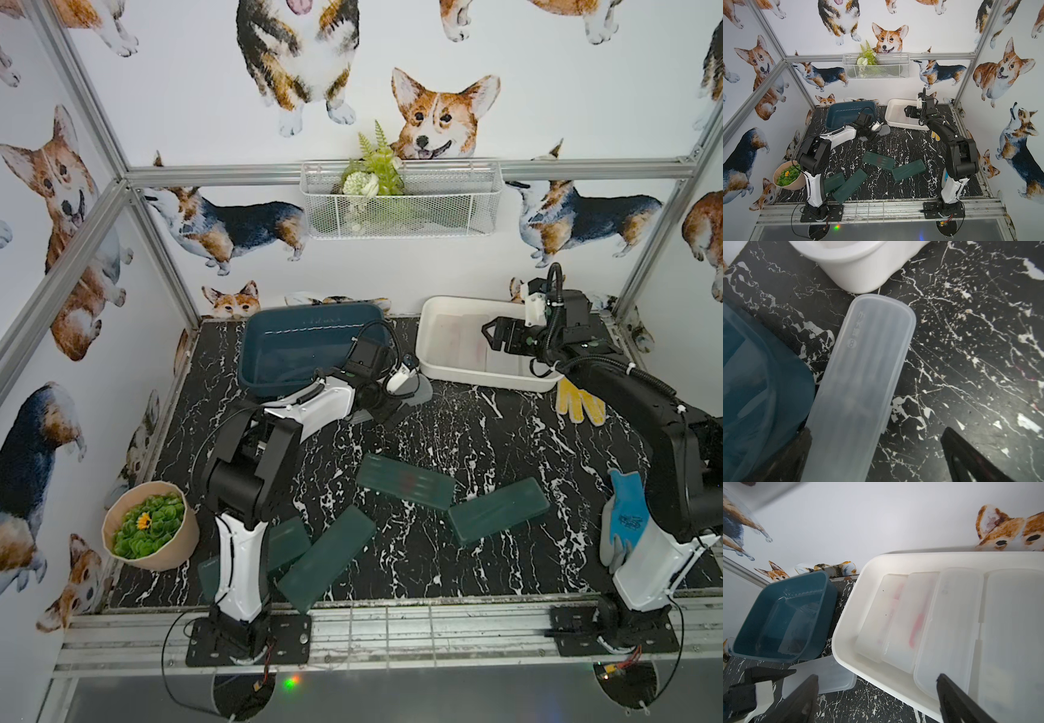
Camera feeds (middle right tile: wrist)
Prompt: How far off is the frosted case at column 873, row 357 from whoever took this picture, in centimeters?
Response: 14.8 cm

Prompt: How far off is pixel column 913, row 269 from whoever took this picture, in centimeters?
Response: 15.9 cm

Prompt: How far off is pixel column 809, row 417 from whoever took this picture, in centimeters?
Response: 15.2 cm

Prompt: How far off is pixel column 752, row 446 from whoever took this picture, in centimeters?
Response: 8.4 cm

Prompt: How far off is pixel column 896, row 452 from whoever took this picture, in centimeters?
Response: 14.0 cm

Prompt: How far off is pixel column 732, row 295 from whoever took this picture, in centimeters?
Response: 18.5 cm

